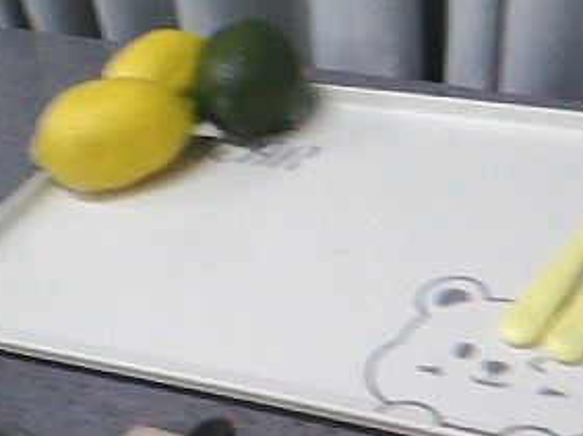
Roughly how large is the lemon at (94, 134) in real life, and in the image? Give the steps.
True size ≈ 8.6 cm
Endpoints: (34, 134), (189, 134)
Size in the image = 189 - 34 = 155 px
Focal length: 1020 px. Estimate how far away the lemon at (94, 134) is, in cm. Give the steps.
Depth = focal length · true size / size in the image = 1020 · 8.6 / 155 = 56.6 cm
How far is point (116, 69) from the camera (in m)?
0.63
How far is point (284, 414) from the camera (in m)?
0.46
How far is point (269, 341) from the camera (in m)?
0.49
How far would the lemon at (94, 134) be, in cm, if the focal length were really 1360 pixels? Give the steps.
Depth = focal length · true size / size in the image = 1360 · 8.6 / 155 = 75.5 cm
